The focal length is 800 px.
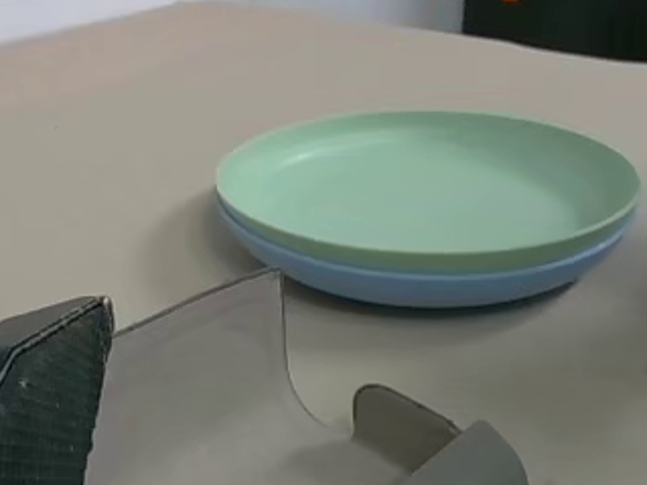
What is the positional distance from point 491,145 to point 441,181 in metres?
0.041

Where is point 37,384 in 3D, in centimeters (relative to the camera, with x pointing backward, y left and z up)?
(-7.8, 2.8, -1.4)

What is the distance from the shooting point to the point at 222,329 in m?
0.246

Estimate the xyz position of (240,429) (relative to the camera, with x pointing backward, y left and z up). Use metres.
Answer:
(-0.251, 0.026, -0.059)

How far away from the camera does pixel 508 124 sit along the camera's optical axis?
1.421ft

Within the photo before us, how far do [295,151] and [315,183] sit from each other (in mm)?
33

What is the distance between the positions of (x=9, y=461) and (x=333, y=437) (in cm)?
18.3

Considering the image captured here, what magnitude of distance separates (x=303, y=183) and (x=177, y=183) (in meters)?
0.074

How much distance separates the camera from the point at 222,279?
0.338m

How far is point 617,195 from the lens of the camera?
0.350 metres

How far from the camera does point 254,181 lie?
0.396 m

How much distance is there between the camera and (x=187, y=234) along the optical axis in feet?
1.239

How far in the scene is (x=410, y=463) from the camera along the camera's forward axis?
0.750 ft

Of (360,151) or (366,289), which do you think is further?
(360,151)

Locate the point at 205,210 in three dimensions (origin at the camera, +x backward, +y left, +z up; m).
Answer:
(-0.404, 0.060, 0.016)

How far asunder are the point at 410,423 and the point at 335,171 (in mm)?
216

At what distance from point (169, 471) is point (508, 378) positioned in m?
0.116

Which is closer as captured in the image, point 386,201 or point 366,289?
point 366,289

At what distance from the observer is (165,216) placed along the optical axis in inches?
15.61

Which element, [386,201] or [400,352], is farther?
[386,201]

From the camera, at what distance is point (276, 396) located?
0.262 metres
